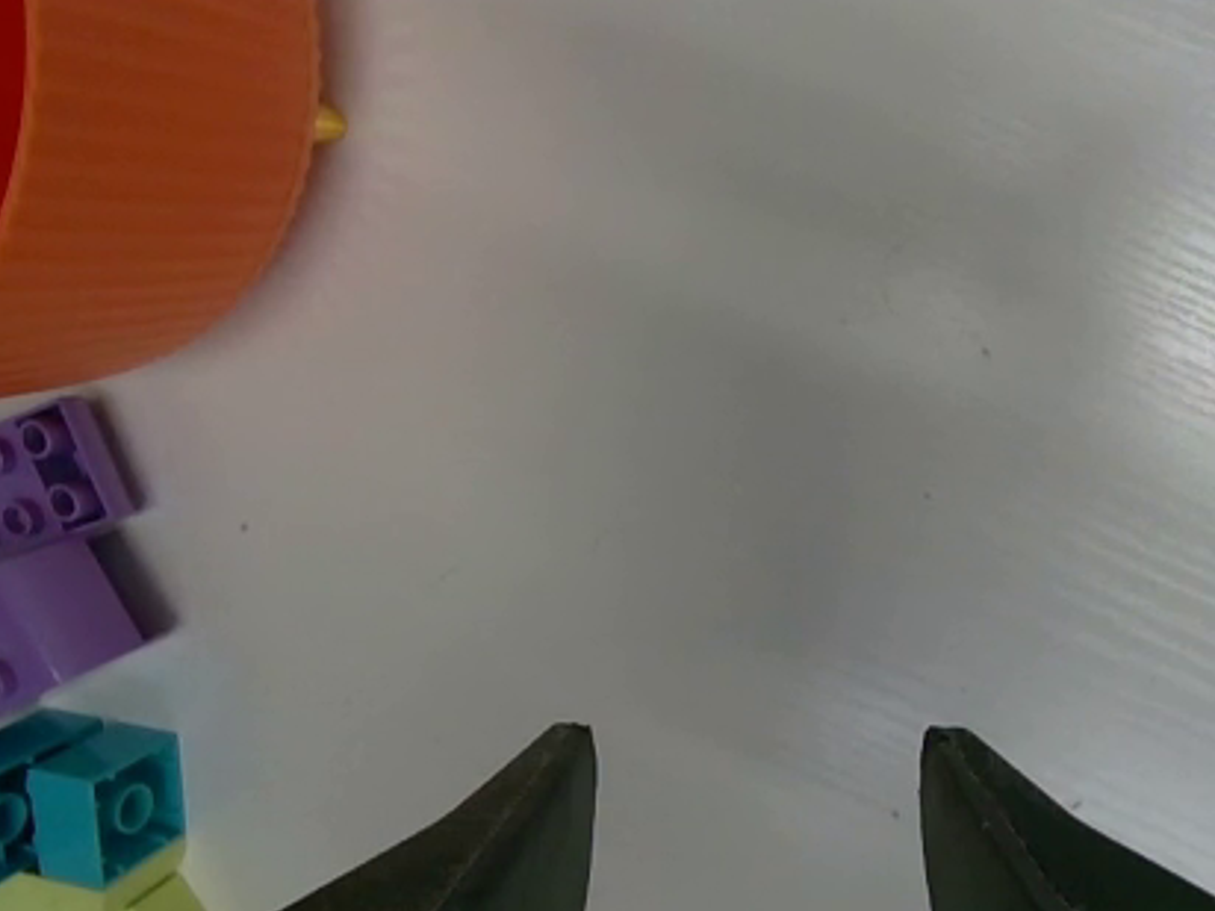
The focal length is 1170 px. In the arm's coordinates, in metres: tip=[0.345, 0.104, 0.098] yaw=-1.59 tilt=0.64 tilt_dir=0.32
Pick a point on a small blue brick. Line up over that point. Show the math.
Small blue brick: at (110, 791)
Where the gripper would land: (886, 555)
Error right in the picture ≈ -0.199 m
Error up in the picture ≈ -0.068 m
Picture right, in the arm's axes = (cos(yaw), sin(yaw)) = (cos(-1.59), sin(-1.59)) = (-0.019, -1.000)
Picture up, in the arm's axes = (-sin(yaw), cos(yaw)) = (1.000, -0.019)
Move = error right × picture right + error up × picture up = -0.199 × (-0.019, -1.000) + (-0.068) × (1.000, -0.019) = (-0.064, 0.200) m
Goal = tip + move = (0.345, 0.104) + (-0.064, 0.200) = (0.281, 0.304) m
Length of the move = √((-0.064)² + 0.200²) = 0.210 m
Already lined up (within 0.02 m)? 0.210 ≥ 0.02, so no
